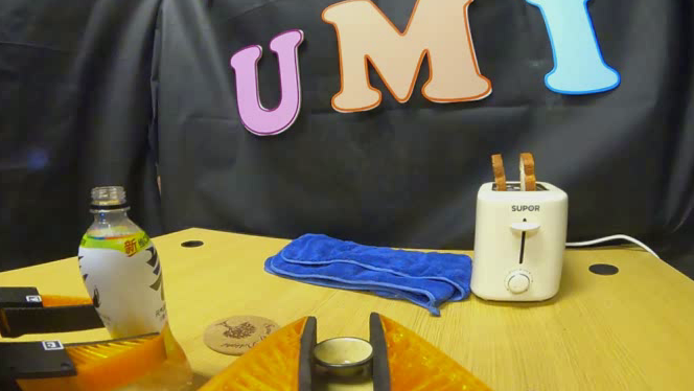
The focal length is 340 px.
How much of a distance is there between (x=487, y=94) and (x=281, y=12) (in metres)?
0.659

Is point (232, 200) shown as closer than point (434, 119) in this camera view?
No

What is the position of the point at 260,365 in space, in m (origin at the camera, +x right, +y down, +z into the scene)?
(-0.029, 0.067, 0.100)

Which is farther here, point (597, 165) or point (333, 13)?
point (333, 13)

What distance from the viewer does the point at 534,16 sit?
54.7 centimetres

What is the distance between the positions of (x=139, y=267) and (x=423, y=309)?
0.354 metres

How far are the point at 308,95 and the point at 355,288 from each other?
0.583 metres

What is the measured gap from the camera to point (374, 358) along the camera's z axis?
0.107 meters

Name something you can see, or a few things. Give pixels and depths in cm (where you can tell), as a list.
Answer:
- wooden table (648, 344)
- folded blue towel (366, 271): 51.5 cm
- white toaster (517, 239): 38.1 cm
- bottle (120, 276): 17.6 cm

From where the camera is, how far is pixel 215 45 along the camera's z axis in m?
0.982

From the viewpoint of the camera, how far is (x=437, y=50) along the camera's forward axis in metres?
0.671

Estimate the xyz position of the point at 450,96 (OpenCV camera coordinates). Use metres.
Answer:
(0.228, -0.242, 0.676)

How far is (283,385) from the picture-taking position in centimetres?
8.7

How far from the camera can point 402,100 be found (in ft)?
2.397

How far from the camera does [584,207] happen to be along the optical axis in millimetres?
562

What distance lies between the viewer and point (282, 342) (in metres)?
0.119

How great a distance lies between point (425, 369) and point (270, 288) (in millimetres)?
452

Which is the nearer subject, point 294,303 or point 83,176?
point 294,303
